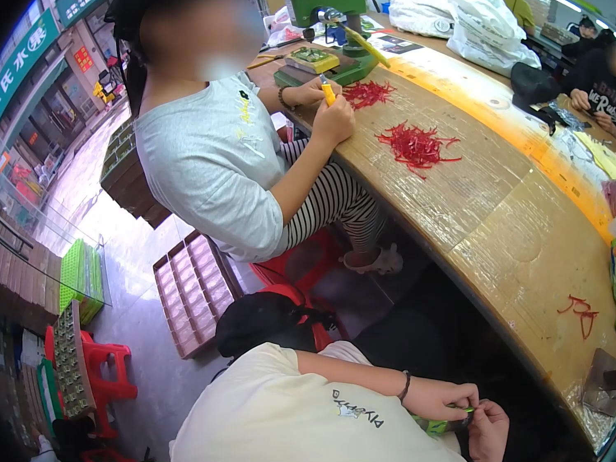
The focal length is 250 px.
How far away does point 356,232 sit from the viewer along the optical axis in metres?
0.812

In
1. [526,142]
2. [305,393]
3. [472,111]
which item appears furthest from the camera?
[472,111]

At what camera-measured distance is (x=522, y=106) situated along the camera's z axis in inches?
16.87

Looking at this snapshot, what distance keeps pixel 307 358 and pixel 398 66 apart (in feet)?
2.586

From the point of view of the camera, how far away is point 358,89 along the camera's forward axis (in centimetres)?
57.1

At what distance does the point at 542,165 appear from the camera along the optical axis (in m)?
0.347

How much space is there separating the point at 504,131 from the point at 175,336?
1676mm

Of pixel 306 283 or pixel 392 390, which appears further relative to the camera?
pixel 306 283

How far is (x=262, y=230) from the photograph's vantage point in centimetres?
46.9

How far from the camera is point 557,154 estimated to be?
0.349 metres

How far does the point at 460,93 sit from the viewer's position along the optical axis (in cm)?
49.8

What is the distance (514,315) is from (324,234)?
102.4 cm

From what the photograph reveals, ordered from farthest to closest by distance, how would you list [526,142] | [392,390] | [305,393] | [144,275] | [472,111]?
[144,275]
[472,111]
[526,142]
[392,390]
[305,393]

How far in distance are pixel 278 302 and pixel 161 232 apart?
153.4 cm

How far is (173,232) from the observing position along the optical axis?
68.33 inches

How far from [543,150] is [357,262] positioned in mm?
734

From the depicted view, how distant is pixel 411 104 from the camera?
1.666 ft

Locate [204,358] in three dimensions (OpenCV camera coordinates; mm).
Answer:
(-583, 671, 1165)

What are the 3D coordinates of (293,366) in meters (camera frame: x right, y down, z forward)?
(-0.027, 0.198, 0.337)

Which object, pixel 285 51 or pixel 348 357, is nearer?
pixel 348 357

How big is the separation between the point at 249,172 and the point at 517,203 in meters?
0.491

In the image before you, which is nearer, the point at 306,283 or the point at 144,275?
the point at 306,283

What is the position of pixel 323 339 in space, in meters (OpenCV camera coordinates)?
(0.039, 0.323, 0.707)
